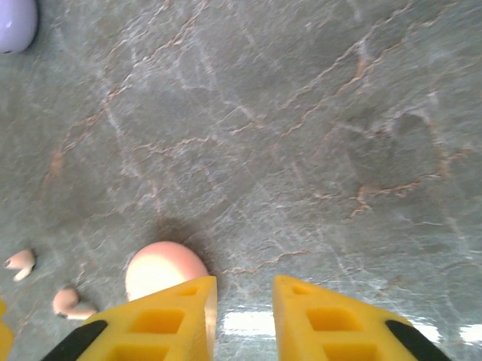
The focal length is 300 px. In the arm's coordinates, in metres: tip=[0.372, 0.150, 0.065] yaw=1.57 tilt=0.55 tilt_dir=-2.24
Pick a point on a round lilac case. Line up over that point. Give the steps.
Round lilac case: at (14, 24)
Where the gripper would land: (290, 242)
Error right in the picture ≈ -0.164 m
Error up in the picture ≈ 0.116 m
Picture right, in the arm's axes = (cos(yaw), sin(yaw)) = (cos(1.57), sin(1.57)) = (0.001, 1.000)
Picture up, in the arm's axes = (-sin(yaw), cos(yaw)) = (-1.000, 0.001)
Move = error right × picture right + error up × picture up = -0.164 × (0.001, 1.000) + 0.116 × (-1.000, 0.001) = (-0.116, -0.164) m
New position = tip + move = (0.372, 0.150) + (-0.116, -0.164) = (0.256, -0.014) m
Length of the move = √((-0.116)² + (-0.164)²) = 0.201 m
Lined up before moving (within 0.02 m)? 0.201 ≥ 0.02, so no
